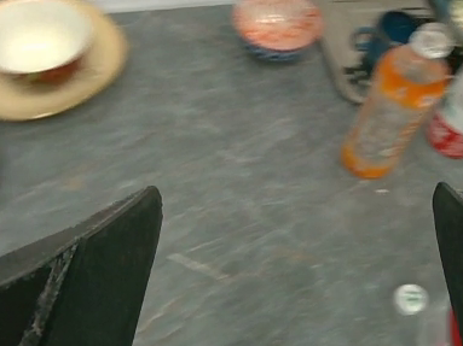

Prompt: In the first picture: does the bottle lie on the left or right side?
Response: right

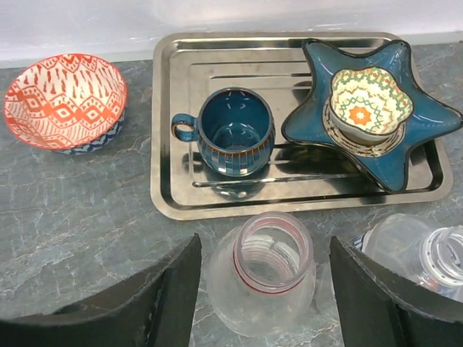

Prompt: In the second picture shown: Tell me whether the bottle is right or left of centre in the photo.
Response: right

